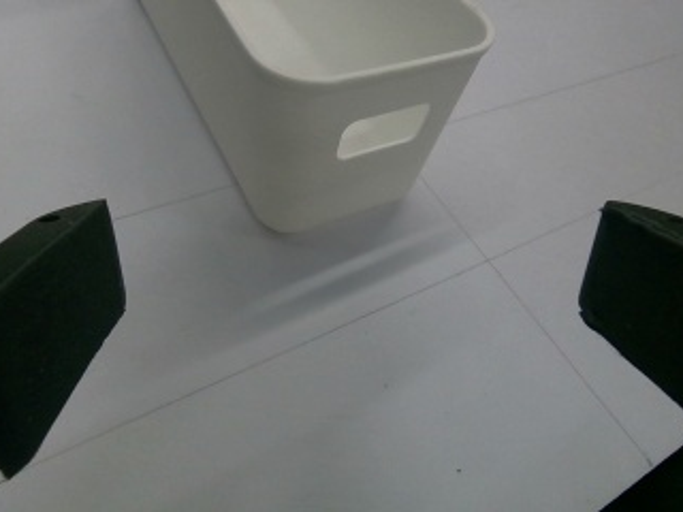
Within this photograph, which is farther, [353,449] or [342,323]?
[342,323]

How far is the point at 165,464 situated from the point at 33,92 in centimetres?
21.8

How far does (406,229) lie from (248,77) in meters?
0.12

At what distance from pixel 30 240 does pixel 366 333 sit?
0.496 ft

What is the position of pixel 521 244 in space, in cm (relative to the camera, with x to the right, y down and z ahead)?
(9.5, -0.6, 24.8)

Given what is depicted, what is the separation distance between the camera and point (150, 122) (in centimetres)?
25.2

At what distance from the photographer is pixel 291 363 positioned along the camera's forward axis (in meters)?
0.19

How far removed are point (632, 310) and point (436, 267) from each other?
149 millimetres

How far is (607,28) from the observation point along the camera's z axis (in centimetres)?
39.2

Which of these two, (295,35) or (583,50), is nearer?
(295,35)

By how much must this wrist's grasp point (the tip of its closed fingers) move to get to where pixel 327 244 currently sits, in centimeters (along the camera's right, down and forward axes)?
(-0.7, -0.1, 11.9)

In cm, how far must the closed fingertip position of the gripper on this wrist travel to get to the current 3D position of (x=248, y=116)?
8.9

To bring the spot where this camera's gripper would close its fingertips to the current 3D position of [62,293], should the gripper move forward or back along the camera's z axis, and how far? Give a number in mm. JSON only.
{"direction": "back", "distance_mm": 38}

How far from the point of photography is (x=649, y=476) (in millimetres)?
190

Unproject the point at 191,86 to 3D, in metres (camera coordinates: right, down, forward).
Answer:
(-0.084, -0.095, 0.256)

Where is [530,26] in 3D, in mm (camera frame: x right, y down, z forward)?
(151, -183, 375)

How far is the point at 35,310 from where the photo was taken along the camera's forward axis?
6.3 centimetres

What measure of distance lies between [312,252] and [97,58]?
18.7 centimetres

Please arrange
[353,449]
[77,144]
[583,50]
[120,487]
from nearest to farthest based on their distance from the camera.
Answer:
[120,487] < [353,449] < [77,144] < [583,50]

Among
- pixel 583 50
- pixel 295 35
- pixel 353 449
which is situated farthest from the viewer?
pixel 583 50

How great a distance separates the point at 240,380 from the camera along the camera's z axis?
0.602ft

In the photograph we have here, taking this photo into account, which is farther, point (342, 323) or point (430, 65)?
point (342, 323)

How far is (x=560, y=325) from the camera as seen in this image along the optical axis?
22.4 centimetres

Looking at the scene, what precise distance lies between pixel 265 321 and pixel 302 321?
0.02 m

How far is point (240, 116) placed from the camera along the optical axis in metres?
0.18

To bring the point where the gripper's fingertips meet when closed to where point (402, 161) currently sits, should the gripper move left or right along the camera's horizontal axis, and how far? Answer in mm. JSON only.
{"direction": "right", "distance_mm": 27}

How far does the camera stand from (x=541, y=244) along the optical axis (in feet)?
0.82
